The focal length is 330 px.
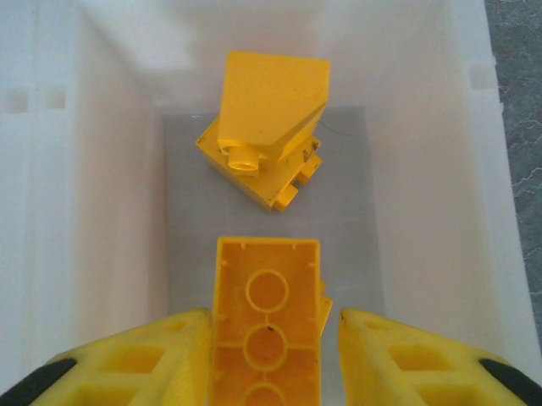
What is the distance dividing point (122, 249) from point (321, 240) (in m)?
0.09

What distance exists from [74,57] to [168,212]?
0.08m

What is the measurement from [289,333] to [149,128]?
9.9 cm

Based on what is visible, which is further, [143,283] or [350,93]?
[350,93]

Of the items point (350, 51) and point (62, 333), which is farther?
point (350, 51)

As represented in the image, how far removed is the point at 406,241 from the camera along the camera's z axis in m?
0.13

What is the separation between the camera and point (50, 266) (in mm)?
77

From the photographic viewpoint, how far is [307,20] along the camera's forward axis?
9.6cm

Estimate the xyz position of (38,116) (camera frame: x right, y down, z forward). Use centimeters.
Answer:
(-5.9, -2.1, 8.2)

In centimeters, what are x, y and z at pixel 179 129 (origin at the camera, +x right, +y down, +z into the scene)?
(-4.5, -3.4, 15.7)

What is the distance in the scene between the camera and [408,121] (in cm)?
11.9

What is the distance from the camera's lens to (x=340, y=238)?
0.16m

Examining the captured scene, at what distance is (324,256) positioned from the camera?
0.16 metres

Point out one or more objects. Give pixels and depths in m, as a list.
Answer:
- yellow wedge brick (267,127): 0.097 m

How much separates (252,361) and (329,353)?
0.262ft

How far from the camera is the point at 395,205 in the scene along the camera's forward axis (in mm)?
142

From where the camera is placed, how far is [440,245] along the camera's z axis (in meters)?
0.11

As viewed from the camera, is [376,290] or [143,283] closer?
[143,283]
